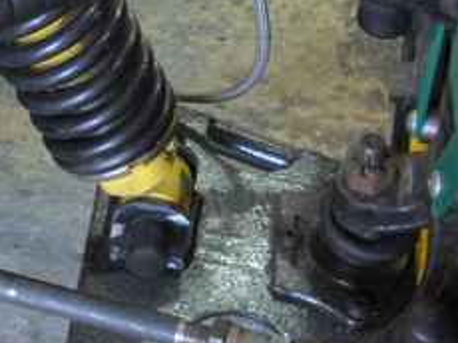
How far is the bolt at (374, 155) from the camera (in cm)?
72.0
